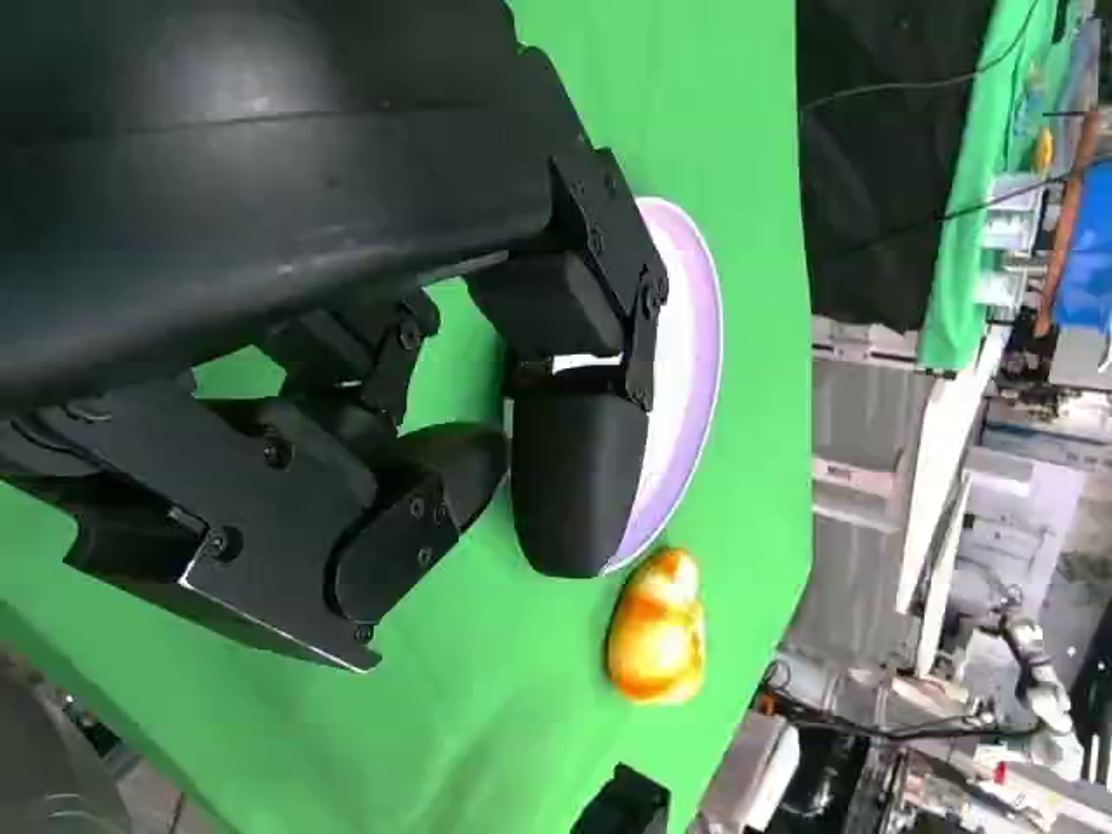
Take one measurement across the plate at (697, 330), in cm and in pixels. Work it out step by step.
Physical span ≈ 18.5 cm
Edge pixels: (660, 532), (684, 214)
Span in pixels = √((684 - 660)² + (532 - 214)²) = 319 px
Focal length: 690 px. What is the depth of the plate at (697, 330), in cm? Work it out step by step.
Distance from the camera = focal length · physical span / span in pixels = 690 · 18.5 / 319 = 40.0 cm
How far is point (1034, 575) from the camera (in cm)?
532.6
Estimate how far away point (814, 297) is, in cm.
111.2
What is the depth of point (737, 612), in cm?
67.1
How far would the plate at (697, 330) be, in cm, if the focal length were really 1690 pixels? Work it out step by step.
Distance from the camera = focal length · physical span / span in pixels = 1690 · 18.5 / 319 = 98.0 cm
